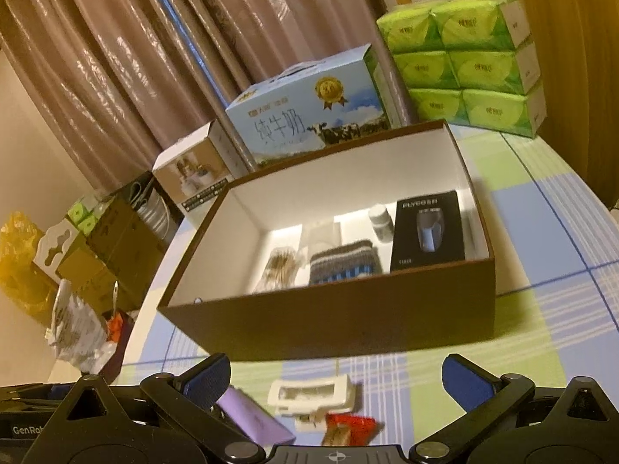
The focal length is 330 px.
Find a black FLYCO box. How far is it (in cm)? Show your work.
Location: (428, 235)
Endpoints: (394, 236), (461, 224)
Apparent size = √((461 − 394)² + (236 − 224)²) = 68 px
Physical size ≈ 7.7 cm
Depth = focal length × physical size / apparent size = 330 × 7.7 / 68 = 37.4 cm
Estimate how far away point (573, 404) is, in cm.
6.6
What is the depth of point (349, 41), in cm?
112.2
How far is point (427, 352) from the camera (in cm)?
30.8
